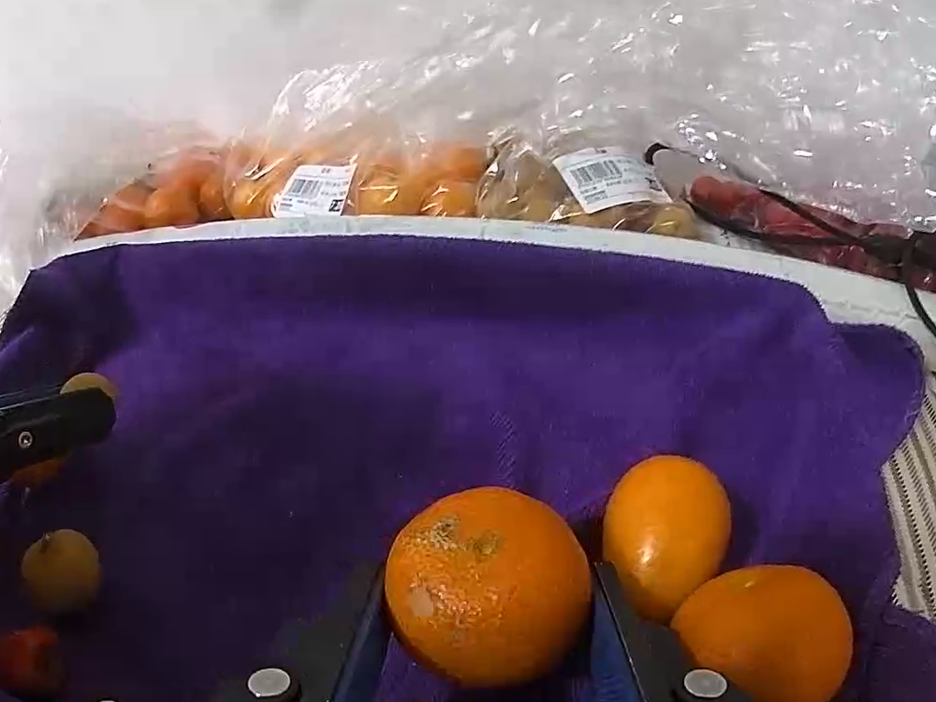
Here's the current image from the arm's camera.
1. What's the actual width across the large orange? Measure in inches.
Approx. 1.5 inches
